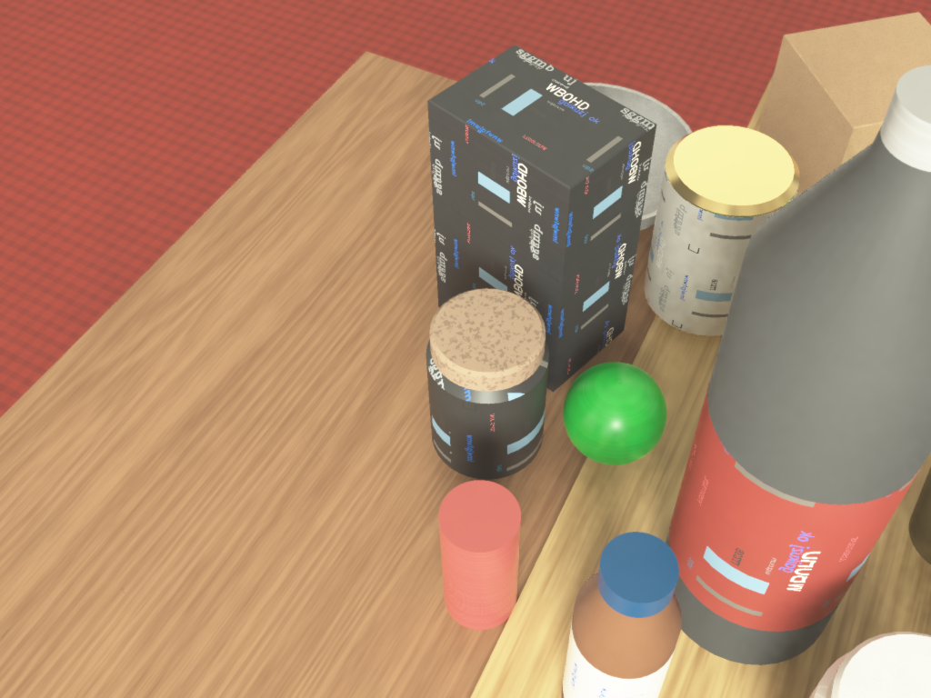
**In this picture, how far from the camera is point (404, 74)? Use millimetres. Roughly is fine. Digits only.**
824

**the box at (540, 198) further than 200 mm from cam**
Yes

**Not the pixel distance, the real one: how far is the jar at (487, 383) from the box at (540, 198)? Use millimetres. Roughly is fine. Digits only.**
95

**Is the camera closer to point (842, 567) than to the ball at (615, 413)?**
Yes

**How far does the camera sit from point (709, 154)? Use millimetres. Roughly is fine. Digits only.**
591

